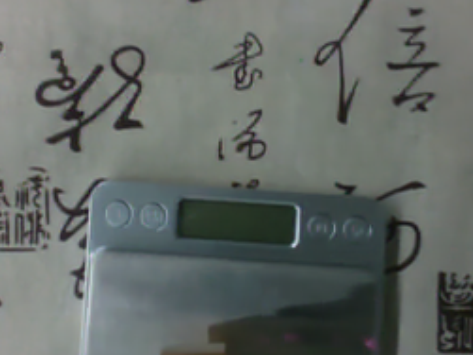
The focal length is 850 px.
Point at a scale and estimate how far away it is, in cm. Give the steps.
Pixel: (242, 270)
Opposite edges: (86, 283), (384, 303)
Size in the image = sqrt((384 - 86)**2 + (303 - 283)**2) = 299 px
Real size ~ 10.3 cm
Depth = focal length * real size / size in the image = 850 * 10.3 / 299 = 29.3 cm
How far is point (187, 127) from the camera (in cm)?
30.4
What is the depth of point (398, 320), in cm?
29.9
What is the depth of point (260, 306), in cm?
29.2
